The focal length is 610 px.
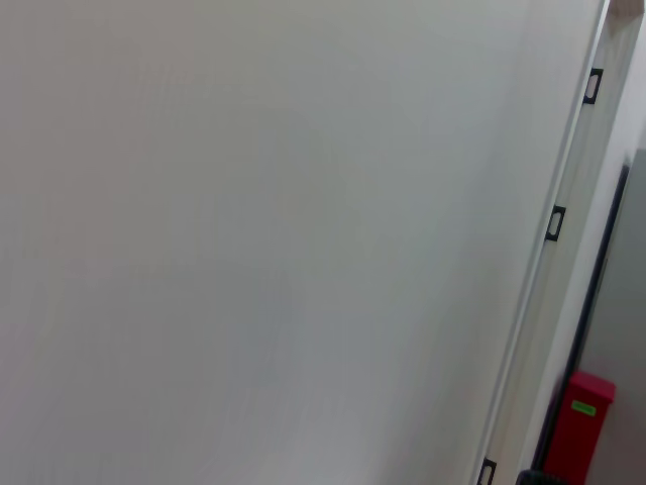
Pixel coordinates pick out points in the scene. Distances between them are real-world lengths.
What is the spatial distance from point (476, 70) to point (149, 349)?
20.71 inches

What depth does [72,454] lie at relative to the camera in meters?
0.35

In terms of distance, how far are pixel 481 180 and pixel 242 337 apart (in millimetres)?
504

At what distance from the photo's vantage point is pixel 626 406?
2.37 metres

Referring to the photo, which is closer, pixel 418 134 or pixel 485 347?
pixel 418 134

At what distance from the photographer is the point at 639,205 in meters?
2.36

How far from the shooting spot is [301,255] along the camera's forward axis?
0.50 meters

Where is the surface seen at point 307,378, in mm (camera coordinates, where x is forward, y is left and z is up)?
(560, 7, -120)

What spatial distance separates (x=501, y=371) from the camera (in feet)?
4.01

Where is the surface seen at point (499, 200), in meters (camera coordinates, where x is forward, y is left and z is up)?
(0.936, -0.278, 0.070)

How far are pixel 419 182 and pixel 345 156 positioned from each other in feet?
0.56

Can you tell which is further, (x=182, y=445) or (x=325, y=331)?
(x=325, y=331)

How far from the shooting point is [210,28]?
361 millimetres

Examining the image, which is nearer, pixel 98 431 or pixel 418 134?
pixel 98 431

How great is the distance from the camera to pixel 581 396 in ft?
7.77

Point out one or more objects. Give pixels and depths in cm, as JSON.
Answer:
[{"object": "red box", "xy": [577, 434], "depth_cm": 237.6}, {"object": "pale wall", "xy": [253, 232], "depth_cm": 43.7}]

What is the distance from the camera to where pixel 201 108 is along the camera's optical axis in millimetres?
370

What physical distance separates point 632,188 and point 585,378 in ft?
2.47
